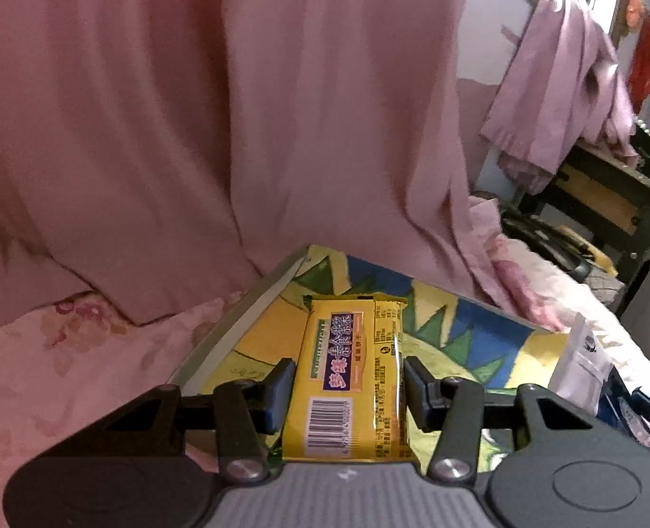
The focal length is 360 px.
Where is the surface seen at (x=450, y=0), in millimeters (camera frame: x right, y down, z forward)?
(125, -279, 277)

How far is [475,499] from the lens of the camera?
1.87 inches

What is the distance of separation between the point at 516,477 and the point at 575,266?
0.561 m

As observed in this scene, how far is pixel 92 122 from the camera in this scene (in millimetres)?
246

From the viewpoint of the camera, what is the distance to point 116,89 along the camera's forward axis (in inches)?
9.79

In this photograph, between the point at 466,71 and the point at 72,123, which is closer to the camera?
the point at 72,123

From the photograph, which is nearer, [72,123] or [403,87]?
[72,123]

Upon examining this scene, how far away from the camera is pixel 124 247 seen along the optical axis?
310 mm

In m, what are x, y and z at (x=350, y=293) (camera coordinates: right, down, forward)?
(0.026, 0.031, 0.371)

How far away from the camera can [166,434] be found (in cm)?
6.8

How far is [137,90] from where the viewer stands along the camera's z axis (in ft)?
0.863

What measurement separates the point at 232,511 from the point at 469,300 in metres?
0.362

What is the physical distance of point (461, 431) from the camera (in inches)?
2.71

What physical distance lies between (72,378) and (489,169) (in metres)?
0.790

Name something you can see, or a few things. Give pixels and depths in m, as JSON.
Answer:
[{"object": "pink floral cloth", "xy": [61, 369], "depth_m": 0.191}, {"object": "pink curtain", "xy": [204, 117], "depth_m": 0.326}, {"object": "yellow snack bar", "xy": [351, 374], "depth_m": 0.123}, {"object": "flat cartoon-printed box", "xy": [446, 317], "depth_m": 0.361}]

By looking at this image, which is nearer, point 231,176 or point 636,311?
point 231,176

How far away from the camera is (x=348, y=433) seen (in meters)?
0.103

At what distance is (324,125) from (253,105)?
0.337ft
